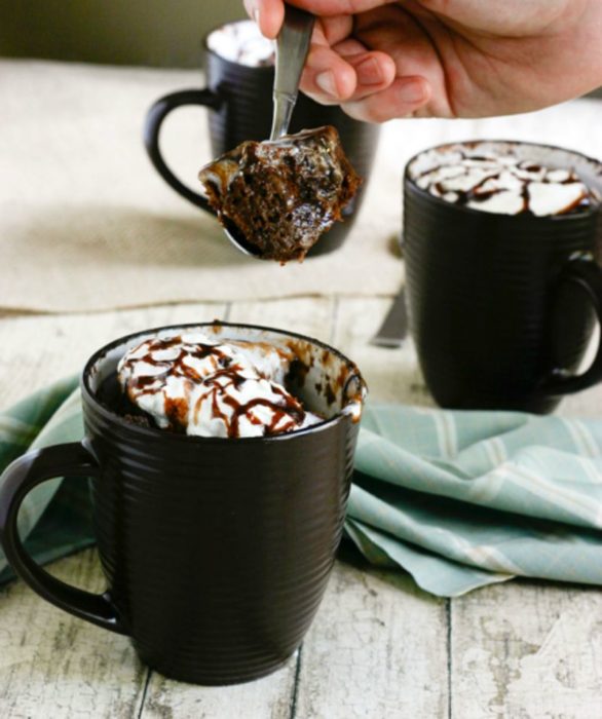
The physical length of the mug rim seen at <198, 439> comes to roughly 0.09 meters.
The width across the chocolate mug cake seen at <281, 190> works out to 0.05 meters.
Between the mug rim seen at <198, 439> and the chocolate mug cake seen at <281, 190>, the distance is 0.12 meters.
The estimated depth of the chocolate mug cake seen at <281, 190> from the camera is 0.68 meters.
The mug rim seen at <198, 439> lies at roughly 0.60 meters from the camera.
